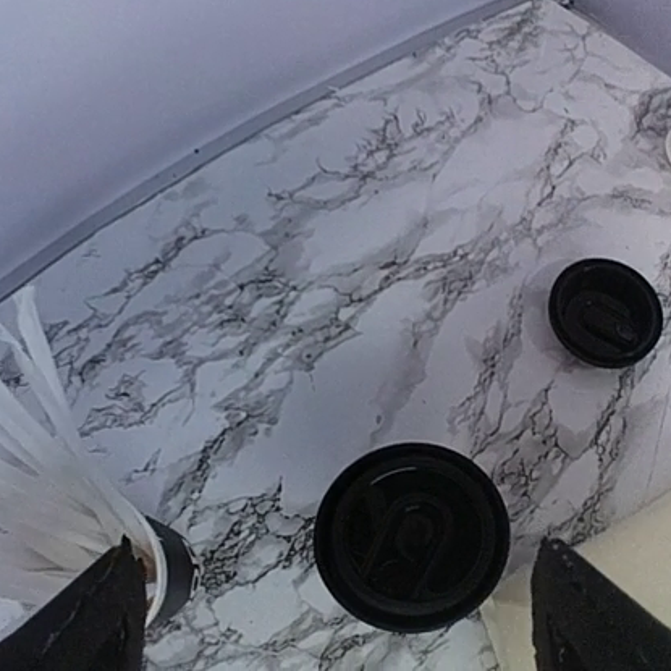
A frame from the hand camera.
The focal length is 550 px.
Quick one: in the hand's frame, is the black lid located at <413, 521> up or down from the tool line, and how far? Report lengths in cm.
It's 9.4 centimetres down.
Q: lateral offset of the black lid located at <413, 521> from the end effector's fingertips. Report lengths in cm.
3.4 centimetres to the right or so.
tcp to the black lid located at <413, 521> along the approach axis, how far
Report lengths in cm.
Approximately 9.7 centimetres.
